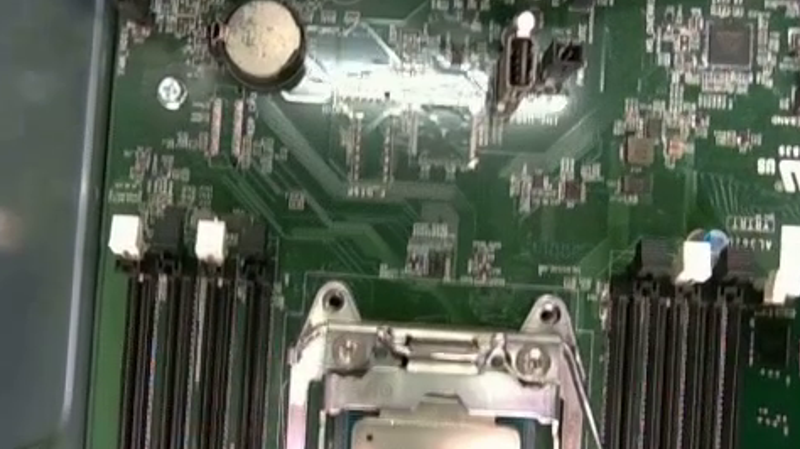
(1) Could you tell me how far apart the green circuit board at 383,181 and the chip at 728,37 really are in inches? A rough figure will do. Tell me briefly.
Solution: ~4 inches
